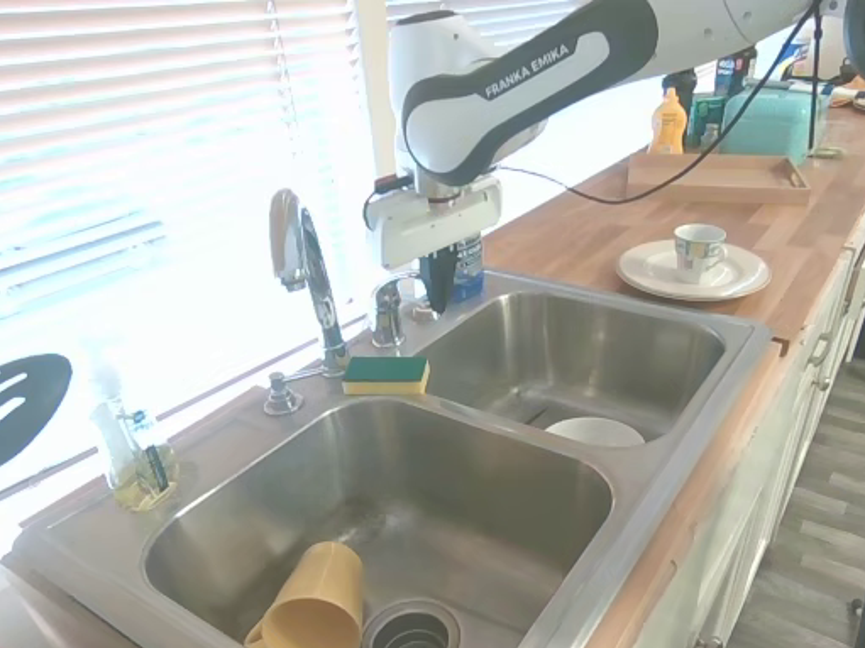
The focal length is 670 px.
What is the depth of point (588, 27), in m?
0.527
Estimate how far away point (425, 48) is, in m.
0.669
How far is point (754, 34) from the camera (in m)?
0.534
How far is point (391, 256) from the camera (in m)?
0.777
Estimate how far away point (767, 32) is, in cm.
53.6
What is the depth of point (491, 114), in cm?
58.7
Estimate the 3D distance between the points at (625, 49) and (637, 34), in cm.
1.3
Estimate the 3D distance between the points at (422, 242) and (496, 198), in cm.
12.5
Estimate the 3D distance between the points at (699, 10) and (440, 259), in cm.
42.3
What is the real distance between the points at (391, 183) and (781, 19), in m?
0.416
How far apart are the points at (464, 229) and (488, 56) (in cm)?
22.0
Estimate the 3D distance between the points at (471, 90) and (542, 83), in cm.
6.5
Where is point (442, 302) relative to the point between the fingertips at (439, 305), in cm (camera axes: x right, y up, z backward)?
0.6, 0.2, 1.6
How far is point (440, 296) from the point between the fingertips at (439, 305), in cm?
2.4
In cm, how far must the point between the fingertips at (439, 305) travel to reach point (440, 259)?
7.4
